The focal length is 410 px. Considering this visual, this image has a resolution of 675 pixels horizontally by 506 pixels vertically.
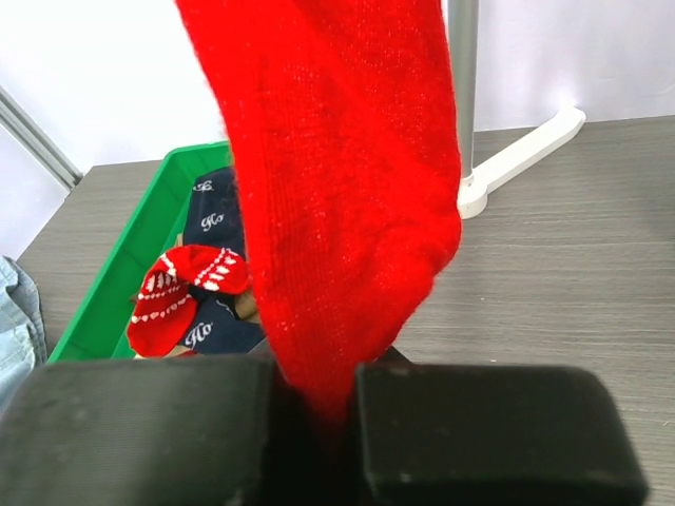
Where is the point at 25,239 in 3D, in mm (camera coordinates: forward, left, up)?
(709, 544, 22)

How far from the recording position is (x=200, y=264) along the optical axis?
1.336 feet

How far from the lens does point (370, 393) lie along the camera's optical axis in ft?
0.118

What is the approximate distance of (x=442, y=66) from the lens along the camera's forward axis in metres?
0.104

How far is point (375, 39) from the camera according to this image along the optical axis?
0.088 m

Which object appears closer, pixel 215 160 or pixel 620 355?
pixel 620 355

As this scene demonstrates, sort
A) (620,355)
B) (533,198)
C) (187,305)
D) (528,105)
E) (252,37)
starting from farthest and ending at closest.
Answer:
1. (528,105)
2. (533,198)
3. (187,305)
4. (620,355)
5. (252,37)

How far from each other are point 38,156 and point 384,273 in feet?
2.790

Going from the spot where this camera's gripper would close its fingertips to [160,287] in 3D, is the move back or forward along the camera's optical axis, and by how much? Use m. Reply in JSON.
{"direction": "forward", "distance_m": 0.248}

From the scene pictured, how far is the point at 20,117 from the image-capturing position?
2.229ft

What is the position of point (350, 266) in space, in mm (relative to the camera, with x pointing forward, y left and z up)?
(78, -2, -3)

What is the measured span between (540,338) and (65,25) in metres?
0.689

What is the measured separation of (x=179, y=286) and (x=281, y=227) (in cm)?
38.3

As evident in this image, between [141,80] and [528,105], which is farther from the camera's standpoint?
[141,80]

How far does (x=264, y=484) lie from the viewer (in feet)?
0.135

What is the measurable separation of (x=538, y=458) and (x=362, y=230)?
0.186ft

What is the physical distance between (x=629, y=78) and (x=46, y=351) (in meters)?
0.753

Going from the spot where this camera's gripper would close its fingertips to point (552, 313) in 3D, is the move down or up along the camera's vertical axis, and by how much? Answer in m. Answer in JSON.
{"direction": "down", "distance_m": 0.038}

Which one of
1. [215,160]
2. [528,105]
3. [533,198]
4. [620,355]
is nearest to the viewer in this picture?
[620,355]

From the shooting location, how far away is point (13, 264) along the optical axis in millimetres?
613

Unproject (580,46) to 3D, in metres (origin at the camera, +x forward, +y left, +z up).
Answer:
(0.453, -0.268, 0.228)

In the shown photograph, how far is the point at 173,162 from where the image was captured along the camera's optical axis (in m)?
0.591

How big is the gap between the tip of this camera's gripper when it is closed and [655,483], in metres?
0.292

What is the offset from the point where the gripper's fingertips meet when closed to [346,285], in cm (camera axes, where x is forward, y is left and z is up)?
(-7.3, -0.4, 1.2)

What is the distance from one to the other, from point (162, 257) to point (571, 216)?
16.56 inches

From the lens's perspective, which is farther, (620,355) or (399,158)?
(620,355)

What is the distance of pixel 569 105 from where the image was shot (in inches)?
19.96
